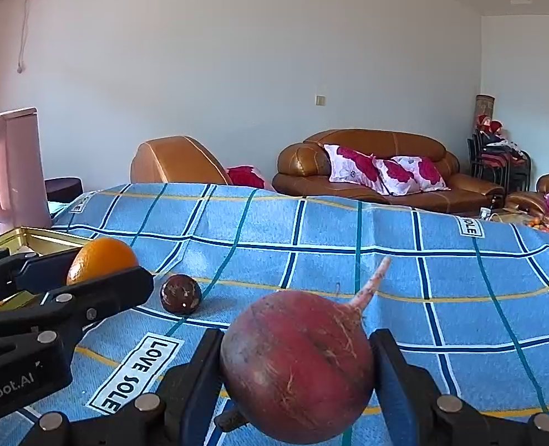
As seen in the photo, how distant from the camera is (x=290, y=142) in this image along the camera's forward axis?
2909mm

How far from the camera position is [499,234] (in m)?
0.39

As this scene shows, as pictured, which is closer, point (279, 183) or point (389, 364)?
point (389, 364)

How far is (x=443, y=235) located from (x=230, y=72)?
2.52 meters

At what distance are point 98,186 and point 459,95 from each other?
405.8cm

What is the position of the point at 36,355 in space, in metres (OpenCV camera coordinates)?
(-0.072, 0.038, 0.078)

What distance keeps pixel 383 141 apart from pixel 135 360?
121.90 inches

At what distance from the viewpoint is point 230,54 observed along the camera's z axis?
2.48 metres

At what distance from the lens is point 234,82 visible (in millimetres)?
2566

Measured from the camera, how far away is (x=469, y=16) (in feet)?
10.93

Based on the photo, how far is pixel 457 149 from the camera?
3.76 meters

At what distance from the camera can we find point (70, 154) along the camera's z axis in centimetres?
219.7

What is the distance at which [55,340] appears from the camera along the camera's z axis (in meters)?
0.09

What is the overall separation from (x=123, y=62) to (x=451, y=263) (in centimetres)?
257.1

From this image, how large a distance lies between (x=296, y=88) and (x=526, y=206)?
2.38 meters

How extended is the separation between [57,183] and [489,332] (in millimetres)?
2401

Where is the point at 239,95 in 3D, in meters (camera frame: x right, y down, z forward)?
(-0.288, -1.034, 2.619)

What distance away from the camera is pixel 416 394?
7.3cm

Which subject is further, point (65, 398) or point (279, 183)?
point (279, 183)

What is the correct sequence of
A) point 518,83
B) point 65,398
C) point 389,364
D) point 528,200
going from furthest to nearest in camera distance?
point 518,83 → point 528,200 → point 65,398 → point 389,364

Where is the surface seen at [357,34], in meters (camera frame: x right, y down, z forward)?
(0.762, -1.830, 2.850)

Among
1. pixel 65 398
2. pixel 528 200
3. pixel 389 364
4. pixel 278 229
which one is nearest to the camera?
pixel 389 364

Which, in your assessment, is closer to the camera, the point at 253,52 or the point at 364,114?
the point at 253,52
